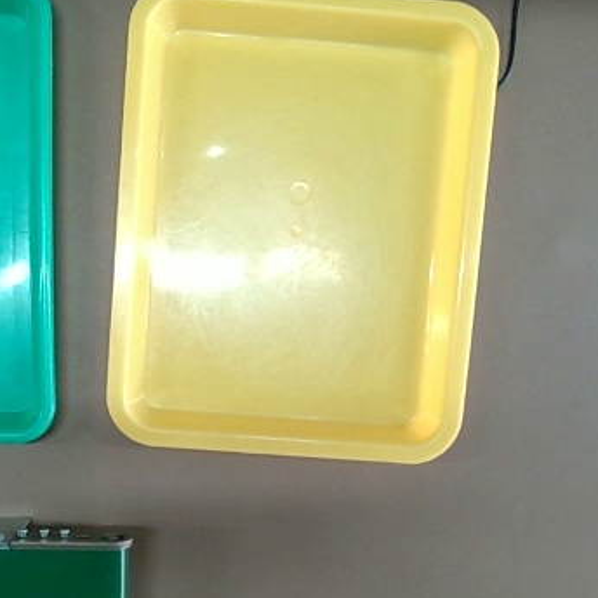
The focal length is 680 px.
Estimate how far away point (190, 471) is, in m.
0.527
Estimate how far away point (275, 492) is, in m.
0.531
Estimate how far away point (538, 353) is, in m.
0.527
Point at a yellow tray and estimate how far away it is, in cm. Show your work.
Position in the image: (308, 127)
Edge pixels: (120, 207), (478, 237)
Span in pixels = sqrt((478 - 120)^2 + (237 - 207)^2) = 359 px
Physical span ≈ 26.1 cm
Depth = focal length * physical span / span in pixels = 680 * 26.1 / 359 = 49.4 cm
